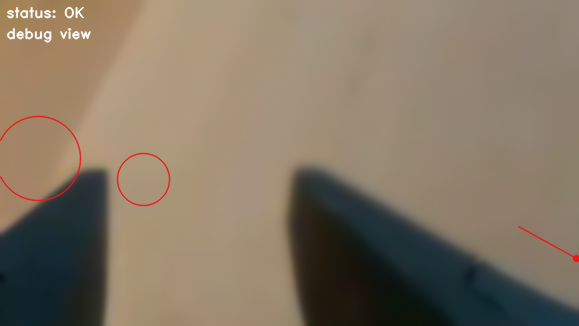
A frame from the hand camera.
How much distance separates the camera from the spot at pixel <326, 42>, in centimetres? 24.4 centimetres.
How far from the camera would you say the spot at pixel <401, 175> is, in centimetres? 23.4 centimetres.
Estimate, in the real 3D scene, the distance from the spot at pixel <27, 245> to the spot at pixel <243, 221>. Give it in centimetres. 14.7 centimetres.
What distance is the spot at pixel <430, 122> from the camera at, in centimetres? 24.0 centimetres.
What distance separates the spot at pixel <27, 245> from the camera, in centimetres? 7.8 centimetres.
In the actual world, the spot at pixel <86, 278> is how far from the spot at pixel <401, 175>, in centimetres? 15.7 centimetres.
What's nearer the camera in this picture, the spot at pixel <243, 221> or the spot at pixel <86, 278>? The spot at pixel <86, 278>.
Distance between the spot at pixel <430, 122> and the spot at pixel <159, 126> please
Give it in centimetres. 8.6 centimetres.
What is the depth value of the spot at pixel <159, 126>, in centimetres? 22.9 centimetres.
